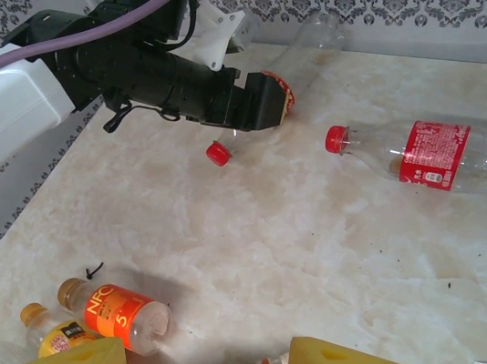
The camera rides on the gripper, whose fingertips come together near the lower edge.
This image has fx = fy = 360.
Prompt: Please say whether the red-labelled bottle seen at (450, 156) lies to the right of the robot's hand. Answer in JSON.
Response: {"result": true}

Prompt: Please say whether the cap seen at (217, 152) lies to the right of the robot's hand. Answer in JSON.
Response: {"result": true}

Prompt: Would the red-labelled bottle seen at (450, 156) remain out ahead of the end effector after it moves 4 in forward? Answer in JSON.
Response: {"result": true}

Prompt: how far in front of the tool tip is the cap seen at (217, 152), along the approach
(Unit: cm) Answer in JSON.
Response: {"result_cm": 37.3}

